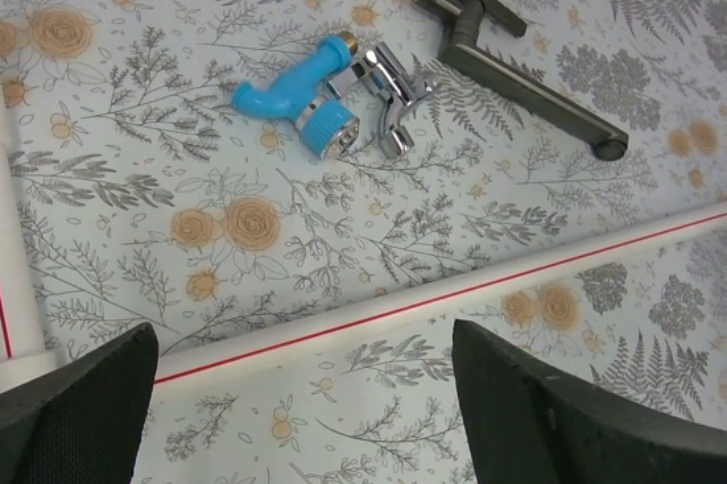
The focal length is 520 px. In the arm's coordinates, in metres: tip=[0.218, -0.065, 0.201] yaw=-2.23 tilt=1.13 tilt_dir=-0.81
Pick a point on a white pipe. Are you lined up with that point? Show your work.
White pipe: pixel (189, 371)
Where the gripper would land if it went straight down: (220, 367)
Offset right in the image ≈ -0.018 m
Offset up in the image ≈ -0.003 m
Image right, in the arm's axes = (cos(yaw), sin(yaw)) = (cos(-2.23), sin(-2.23)) = (-0.612, -0.790)
Image up, in the arm's axes = (-sin(yaw), cos(yaw)) = (0.790, -0.612)
Move = offset right · image right + offset up · image up = -0.018 · (-0.612, -0.790) + (-0.003) · (0.790, -0.612) = (0.009, 0.016) m
Target = tip + move = (0.218, -0.065) + (0.009, 0.016) = (0.227, -0.049) m
Distance to move = √(0.009² + 0.016²) = 0.018 m
Lined up (within 0.02 m)? 0.018 < 0.02, so yes
